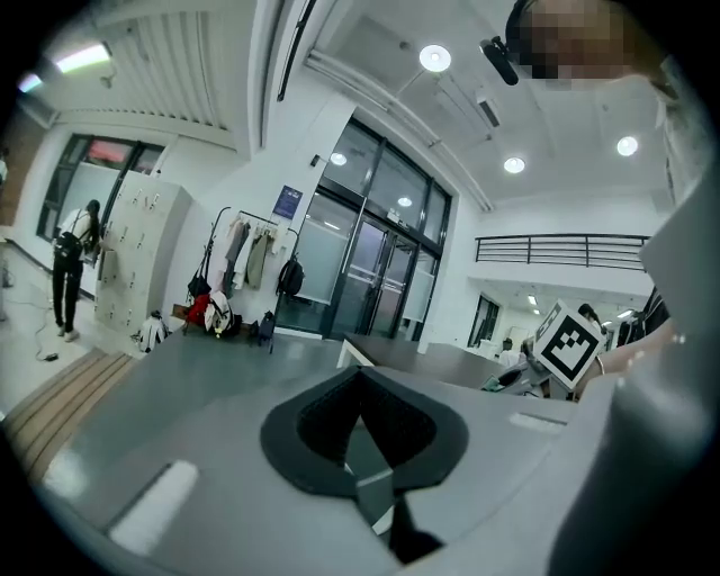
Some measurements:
Between the spot at pixel 374,352 and the spot at pixel 362,210, the one closer to the camera is the spot at pixel 374,352.
Weighing the spot at pixel 412,270 against the spot at pixel 430,354 for camera distance, the nearer is the spot at pixel 430,354.
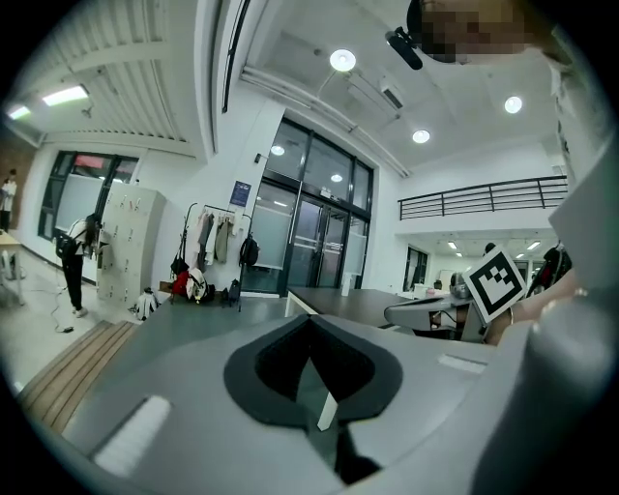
Between the spot at pixel 237,213 and the spot at pixel 442,265, the one closer to the camera is the spot at pixel 237,213.
Weighing the spot at pixel 225,236 against the spot at pixel 301,265 for camera distance, the nearer is the spot at pixel 225,236.
